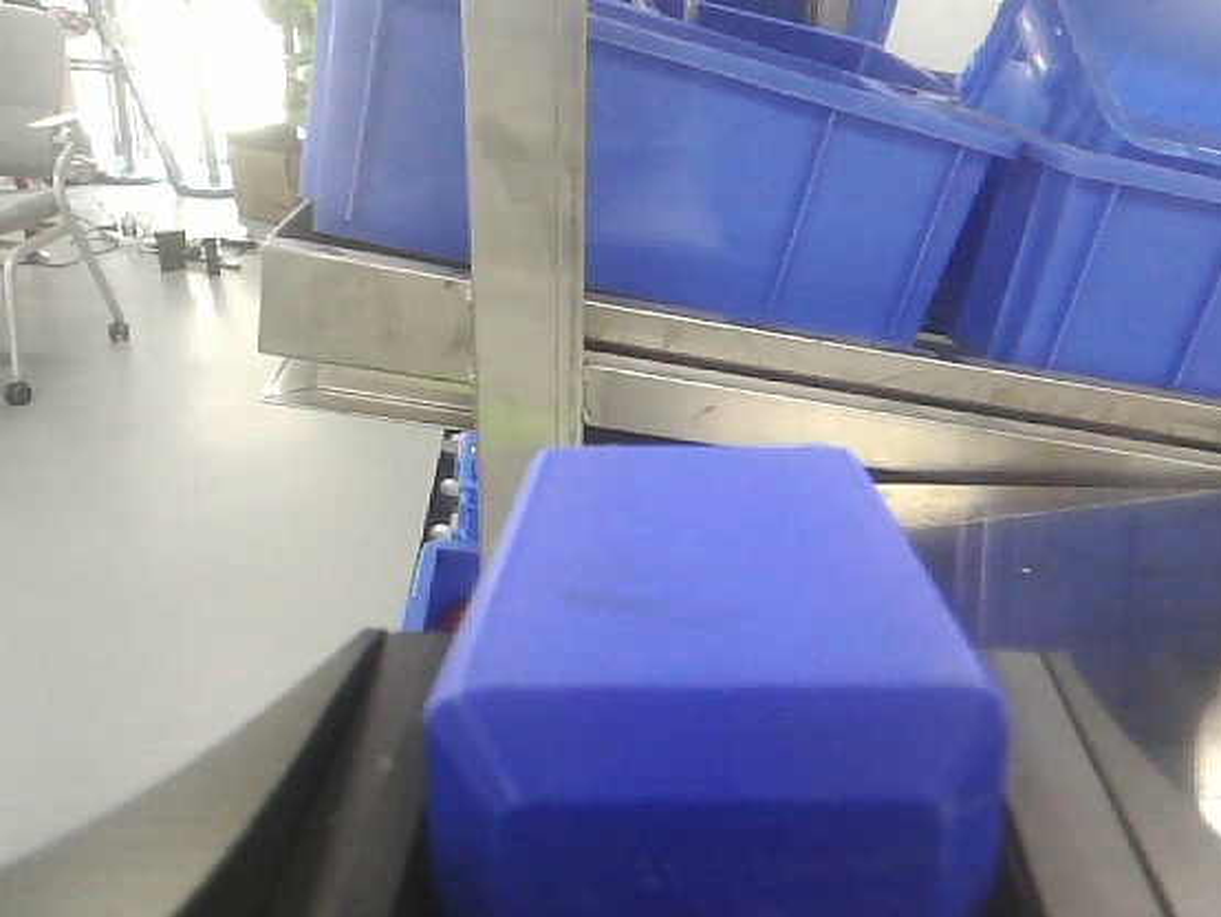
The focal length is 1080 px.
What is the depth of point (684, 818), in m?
0.075
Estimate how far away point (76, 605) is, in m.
1.684
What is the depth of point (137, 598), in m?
1.709
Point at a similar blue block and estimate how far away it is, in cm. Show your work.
Pixel: (717, 728)
Endpoints: (430, 752), (1003, 752)
Size in pixels = 1003 - 430 = 573 px
Actual size: about 4.1 cm
Distance from the camera = focal length * actual size / size in pixels = 1080 * 4.1 / 573 = 7.7 cm
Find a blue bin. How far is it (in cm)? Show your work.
Pixel: (1118, 270)
Endpoints: (1156, 386), (1200, 174)
Size in pixels = sqrt((1200 - 1156)^2 + (386 - 174)^2) = 217 px
Actual size: about 15.1 cm
Distance from the camera = focal length * actual size / size in pixels = 1080 * 15.1 / 217 = 75.2 cm
